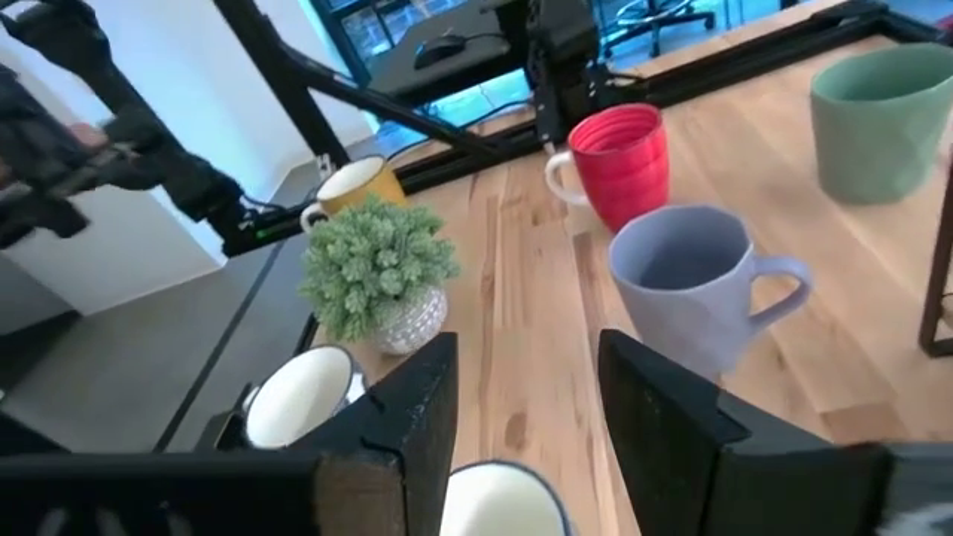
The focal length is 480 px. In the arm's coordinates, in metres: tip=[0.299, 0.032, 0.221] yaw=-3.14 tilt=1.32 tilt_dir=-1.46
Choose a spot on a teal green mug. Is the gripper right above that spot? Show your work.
Teal green mug: pixel (879, 133)
Spot straight below the gripper: below the image
Error right in the image: about 0.243 m
Error up in the image: about 0.274 m
Image right, in the arm's axes = (cos(yaw), sin(yaw)) = (cos(-3.14), sin(-3.14)) = (-1.000, -0.002)
Image up, in the arm's axes = (-sin(yaw), cos(yaw)) = (0.002, -1.000)
Move = error right * image right + error up * image up = 0.243 * (-1.000, -0.002) + 0.274 * (0.002, -1.000) = (-0.242, -0.274) m
Goal = tip + move = (0.299, 0.032) + (-0.242, -0.274) = (0.057, -0.242) m
Distance to move = sqrt((-0.242)^2 + (-0.274)^2) = 0.366 m
Lined up (within 0.02 m)? 0.366 >= 0.02, so no
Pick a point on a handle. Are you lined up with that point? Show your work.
Handle: pixel (769, 265)
Spot straight below the gripper: below the image
Error right in the image: about 0.114 m
Error up in the image: about 0.158 m
Image right, in the arm's axes = (cos(yaw), sin(yaw)) = (cos(-3.14), sin(-3.14)) = (-1.000, -0.002)
Image up, in the arm's axes = (-sin(yaw), cos(yaw)) = (0.002, -1.000)
Move = error right * image right + error up * image up = 0.114 * (-1.000, -0.002) + 0.158 * (0.002, -1.000) = (-0.114, -0.158) m
Goal = tip + move = (0.299, 0.032) + (-0.114, -0.158) = (0.185, -0.126) m
Distance to move = sqrt((-0.114)^2 + (-0.158)^2) = 0.195 m
Lined up (within 0.02 m)? 0.195 >= 0.02, so no
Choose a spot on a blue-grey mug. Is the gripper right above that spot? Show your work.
Blue-grey mug: pixel (687, 265)
Spot straight below the gripper: below the image
Error right in the image: about 0.079 m
Error up in the image: about 0.212 m
Image right, in the arm's axes = (cos(yaw), sin(yaw)) = (cos(-3.14), sin(-3.14)) = (-1.000, -0.002)
Image up, in the arm's axes = (-sin(yaw), cos(yaw)) = (0.002, -1.000)
Move = error right * image right + error up * image up = 0.079 * (-1.000, -0.002) + 0.212 * (0.002, -1.000) = (-0.079, -0.212) m
Goal = tip + move = (0.299, 0.032) + (-0.079, -0.212) = (0.220, -0.180) m
Distance to move = sqrt((-0.079)^2 + (-0.212)^2) = 0.226 m
Lined up (within 0.02 m)? 0.226 >= 0.02, so no
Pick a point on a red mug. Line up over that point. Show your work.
Red mug: pixel (617, 154)
Spot straight below the gripper: below the image
Error right in the image: about 0.063 m
Error up in the image: about 0.321 m
Image right, in the arm's axes = (cos(yaw), sin(yaw)) = (cos(-3.14), sin(-3.14)) = (-1.000, -0.002)
Image up, in the arm's axes = (-sin(yaw), cos(yaw)) = (0.002, -1.000)
Move = error right * image right + error up * image up = 0.063 * (-1.000, -0.002) + 0.321 * (0.002, -1.000) = (-0.062, -0.321) m
Goal = tip + move = (0.299, 0.032) + (-0.062, -0.321) = (0.237, -0.289) m
Distance to move = sqrt((-0.062)^2 + (-0.321)^2) = 0.327 m
Lined up to begin with (within 0.02 m)? 0.327 >= 0.02, so no
